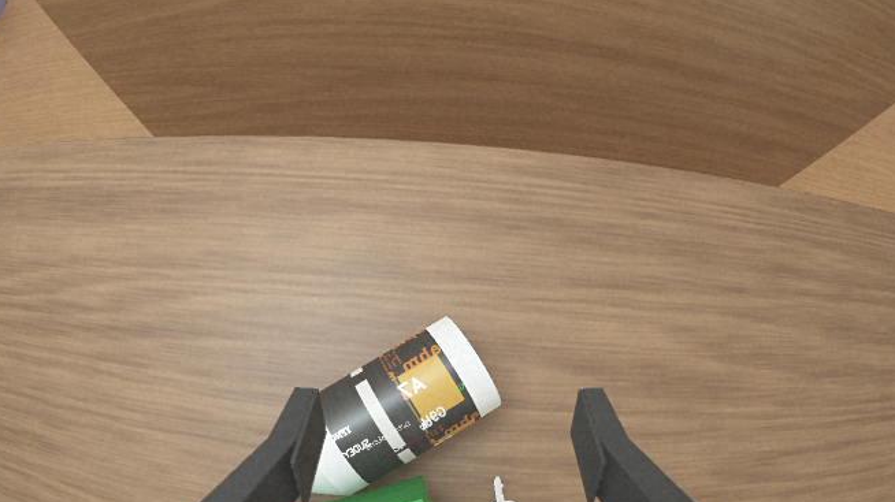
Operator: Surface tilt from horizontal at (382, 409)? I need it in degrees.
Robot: 5°
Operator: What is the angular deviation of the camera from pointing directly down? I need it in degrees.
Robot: 17°
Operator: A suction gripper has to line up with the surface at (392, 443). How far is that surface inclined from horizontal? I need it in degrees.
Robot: 32°
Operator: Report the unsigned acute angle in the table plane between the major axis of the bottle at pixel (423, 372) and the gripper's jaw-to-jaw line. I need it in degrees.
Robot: 32°
